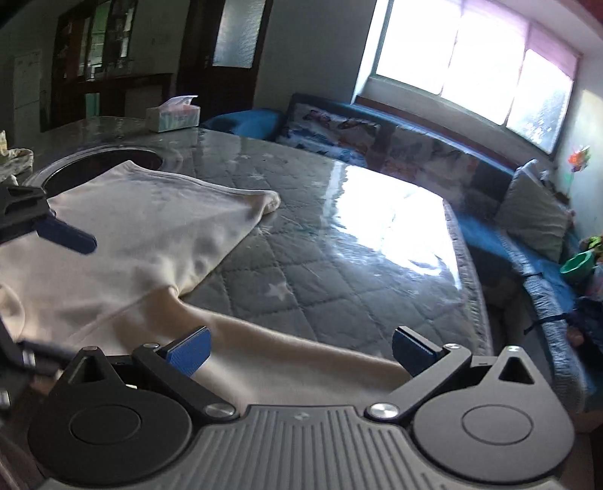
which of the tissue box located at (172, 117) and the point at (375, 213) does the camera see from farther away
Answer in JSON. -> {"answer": "tissue box located at (172, 117)"}
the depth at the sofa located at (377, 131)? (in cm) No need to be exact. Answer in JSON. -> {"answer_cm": 164}
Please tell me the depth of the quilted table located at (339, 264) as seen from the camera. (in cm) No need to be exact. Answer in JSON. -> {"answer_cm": 28}
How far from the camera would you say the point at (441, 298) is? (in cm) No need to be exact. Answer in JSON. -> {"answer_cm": 27}
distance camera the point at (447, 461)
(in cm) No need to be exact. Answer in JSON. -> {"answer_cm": 4}
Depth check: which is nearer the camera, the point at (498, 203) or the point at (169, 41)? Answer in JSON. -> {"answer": "point at (498, 203)"}
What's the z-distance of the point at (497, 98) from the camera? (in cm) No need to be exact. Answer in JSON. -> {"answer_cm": 183}
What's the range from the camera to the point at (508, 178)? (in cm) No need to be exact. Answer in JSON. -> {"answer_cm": 149}
